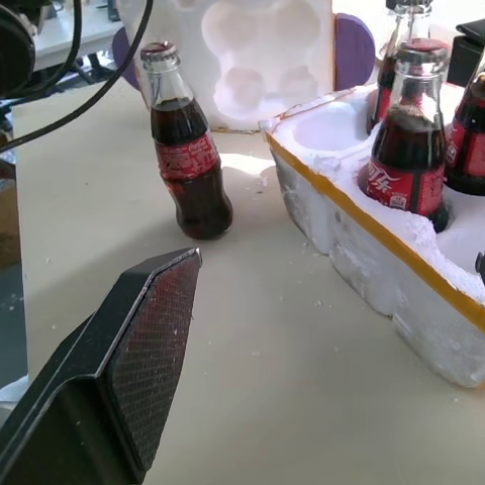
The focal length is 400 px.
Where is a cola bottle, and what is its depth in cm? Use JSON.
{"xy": [401, 176], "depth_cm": 24.8}
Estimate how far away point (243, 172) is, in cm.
49.2
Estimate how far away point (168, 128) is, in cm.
31.6
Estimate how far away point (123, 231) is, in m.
0.426
